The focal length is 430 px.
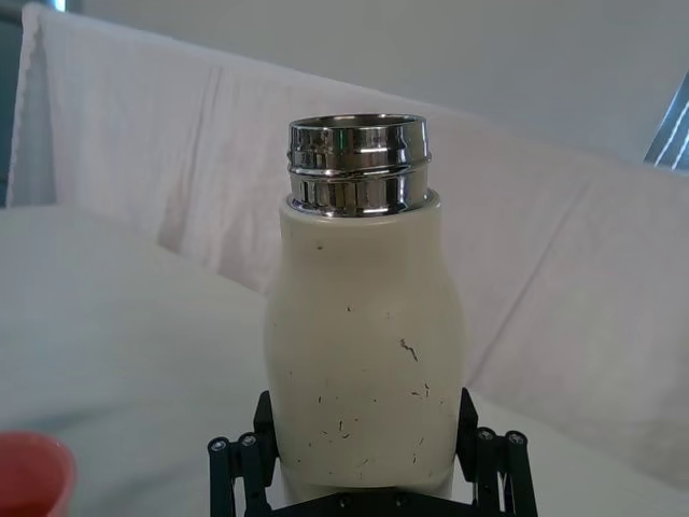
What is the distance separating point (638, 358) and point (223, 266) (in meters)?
0.60

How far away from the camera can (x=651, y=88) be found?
597mm

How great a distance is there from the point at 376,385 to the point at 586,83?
0.67 metres

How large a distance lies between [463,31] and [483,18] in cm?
3.4

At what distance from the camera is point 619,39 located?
589 millimetres

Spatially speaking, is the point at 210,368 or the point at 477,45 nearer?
the point at 210,368

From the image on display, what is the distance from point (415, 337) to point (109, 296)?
0.48 meters

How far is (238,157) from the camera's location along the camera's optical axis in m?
0.66

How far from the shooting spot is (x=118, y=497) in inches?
10.83

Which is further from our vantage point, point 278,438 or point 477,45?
point 477,45

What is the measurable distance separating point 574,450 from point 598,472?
0.03m

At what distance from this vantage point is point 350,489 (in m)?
0.14

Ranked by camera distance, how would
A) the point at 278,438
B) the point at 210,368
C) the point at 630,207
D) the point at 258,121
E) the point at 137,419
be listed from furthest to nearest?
the point at 258,121, the point at 630,207, the point at 210,368, the point at 137,419, the point at 278,438

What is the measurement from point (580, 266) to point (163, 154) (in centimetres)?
65.2

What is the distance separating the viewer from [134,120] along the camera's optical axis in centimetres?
72.4

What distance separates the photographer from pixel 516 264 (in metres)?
0.51

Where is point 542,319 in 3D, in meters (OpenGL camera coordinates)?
(0.234, -0.066, -0.511)

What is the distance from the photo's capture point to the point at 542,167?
486 mm

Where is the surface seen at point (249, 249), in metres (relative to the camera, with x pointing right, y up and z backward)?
(-0.159, 0.026, -0.680)

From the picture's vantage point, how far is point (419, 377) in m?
0.13

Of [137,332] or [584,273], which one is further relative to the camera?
[584,273]

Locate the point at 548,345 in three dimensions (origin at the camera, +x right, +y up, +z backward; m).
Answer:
(0.243, -0.097, -0.514)

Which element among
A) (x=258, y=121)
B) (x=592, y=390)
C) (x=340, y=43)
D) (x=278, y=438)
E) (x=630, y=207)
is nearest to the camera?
(x=278, y=438)
